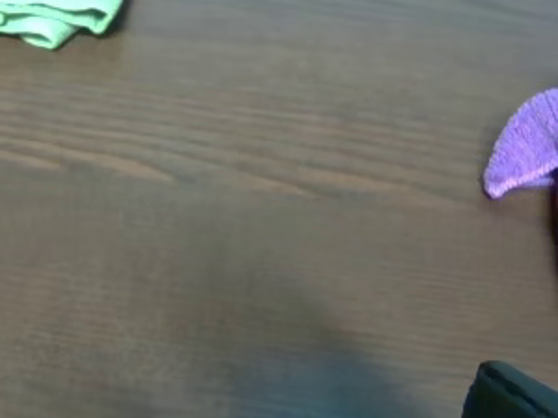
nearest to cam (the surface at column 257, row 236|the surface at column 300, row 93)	the surface at column 257, row 236
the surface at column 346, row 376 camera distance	25.8 cm
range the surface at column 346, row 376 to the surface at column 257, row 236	8.0 cm
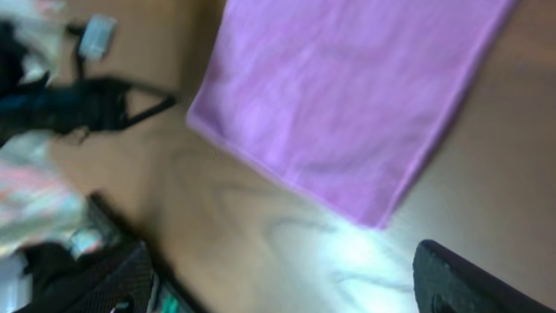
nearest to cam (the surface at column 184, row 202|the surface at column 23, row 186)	the surface at column 184, row 202
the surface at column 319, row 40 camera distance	33.1 cm
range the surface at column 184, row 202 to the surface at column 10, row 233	112.4 cm
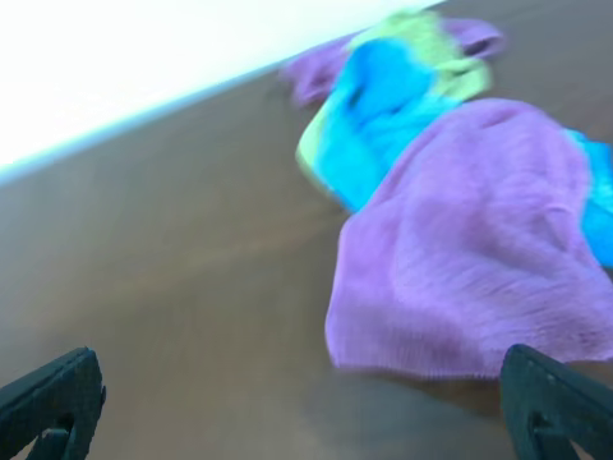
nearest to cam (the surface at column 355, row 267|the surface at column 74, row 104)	the surface at column 355, row 267
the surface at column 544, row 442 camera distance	8.3 cm
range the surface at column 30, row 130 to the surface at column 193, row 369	52.8 cm
